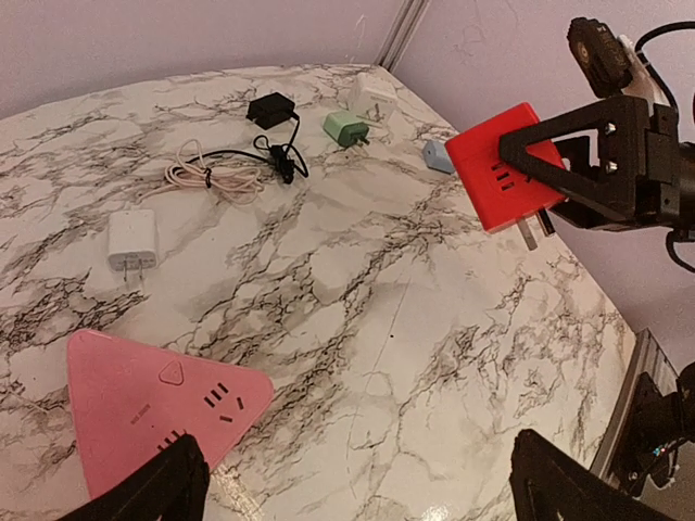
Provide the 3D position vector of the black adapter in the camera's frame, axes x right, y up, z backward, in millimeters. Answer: -101, 185, -399
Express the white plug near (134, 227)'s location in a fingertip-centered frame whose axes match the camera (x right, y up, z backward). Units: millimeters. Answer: -173, 85, -158
